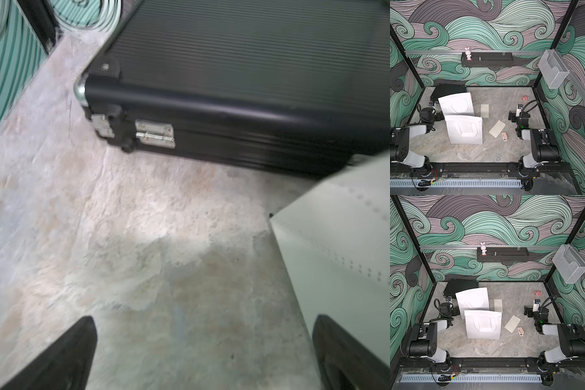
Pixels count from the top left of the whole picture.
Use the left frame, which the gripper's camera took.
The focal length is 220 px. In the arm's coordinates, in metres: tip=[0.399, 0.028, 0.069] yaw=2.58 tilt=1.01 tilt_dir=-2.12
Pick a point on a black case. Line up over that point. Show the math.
Black case: at (267, 67)
Spot straight below the gripper: (205, 328)
Error right in the picture: about 0.052 m
Error up in the picture: about 0.170 m
Picture right, in the arm's axes = (cos(yaw), sin(yaw)) = (cos(2.58), sin(2.58)) = (-0.846, 0.533)
Picture up, in the arm's axes = (-sin(yaw), cos(yaw)) = (-0.533, -0.846)
Move = error right * picture right + error up * picture up = 0.052 * (-0.846, 0.533) + 0.170 * (-0.533, -0.846) = (-0.135, -0.116) m
Goal = tip + move = (0.399, 0.028) + (-0.135, -0.116) = (0.264, -0.088) m
Distance to move = sqrt((-0.135)^2 + (-0.116)^2) = 0.178 m
Lined up before the move (within 0.02 m)? 0.178 >= 0.02, so no
